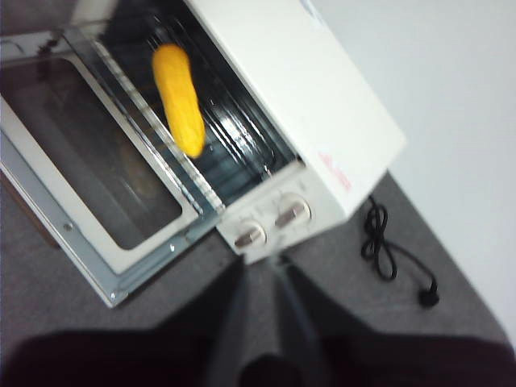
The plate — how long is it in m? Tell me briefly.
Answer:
No plate in view, so I can't say.
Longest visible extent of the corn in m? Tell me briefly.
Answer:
About 0.129 metres, I think.
